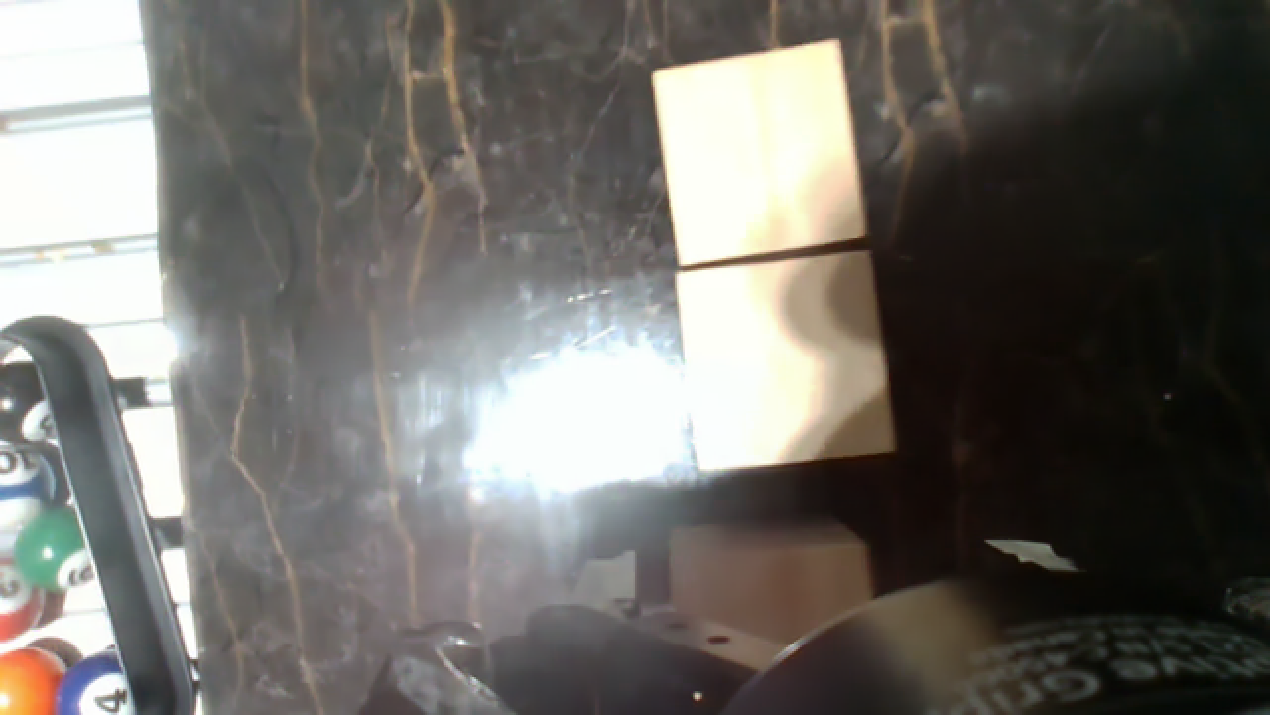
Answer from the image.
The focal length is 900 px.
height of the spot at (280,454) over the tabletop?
About 0.0 centimeters
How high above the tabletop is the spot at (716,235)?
About 4.8 centimeters
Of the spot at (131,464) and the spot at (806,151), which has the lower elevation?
The spot at (131,464)
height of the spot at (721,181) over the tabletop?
About 4.8 centimeters
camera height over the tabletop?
About 27.3 centimeters
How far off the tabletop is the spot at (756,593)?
About 4.8 centimeters
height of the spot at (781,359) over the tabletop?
About 4.9 centimeters
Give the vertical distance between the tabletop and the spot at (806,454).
About 4.9 centimeters
